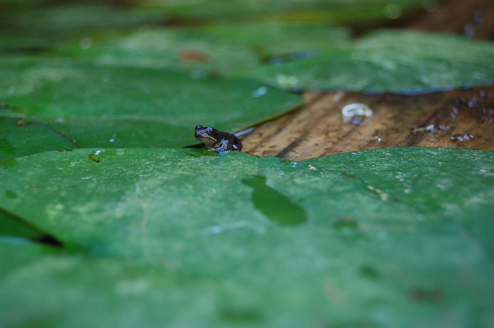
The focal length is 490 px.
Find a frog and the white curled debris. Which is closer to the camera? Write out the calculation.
Frog: at (217, 139), depth ≈ 19.8 cm
White curled debris: at (356, 110), depth ≈ 23.2 cm
Depths: 19.8 < 23.2
Closer to the camera: frog
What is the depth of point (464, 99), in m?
0.233
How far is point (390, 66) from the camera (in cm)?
25.6
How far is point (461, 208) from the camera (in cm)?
14.8
